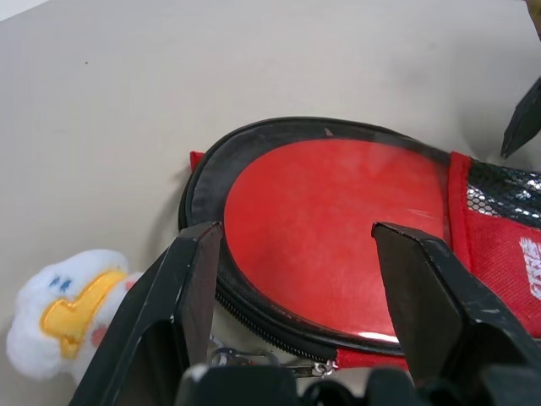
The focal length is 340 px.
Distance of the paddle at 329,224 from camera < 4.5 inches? no
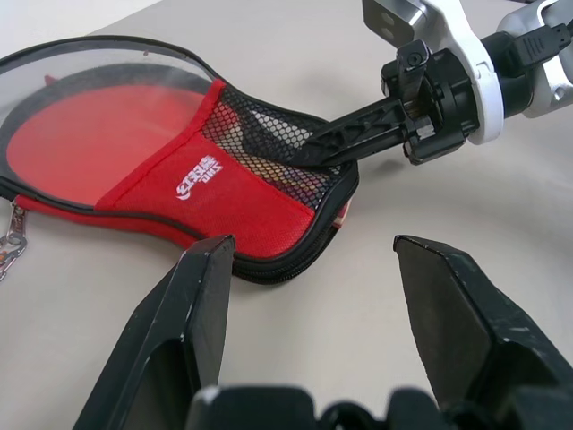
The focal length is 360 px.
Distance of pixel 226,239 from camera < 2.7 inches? no
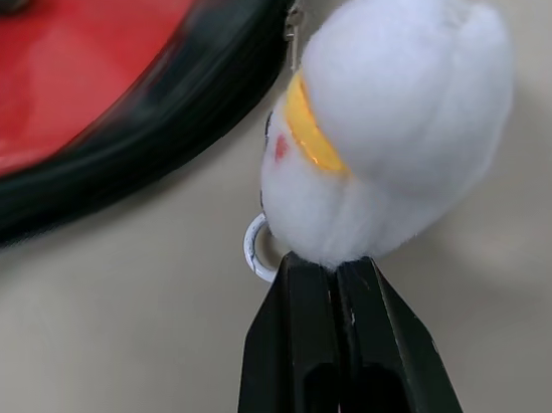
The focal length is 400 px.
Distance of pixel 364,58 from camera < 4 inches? yes
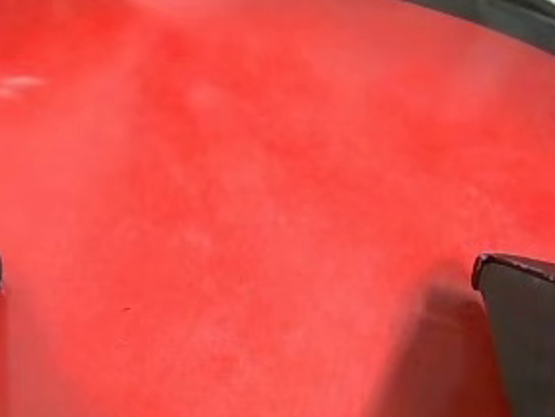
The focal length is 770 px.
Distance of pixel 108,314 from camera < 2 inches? no
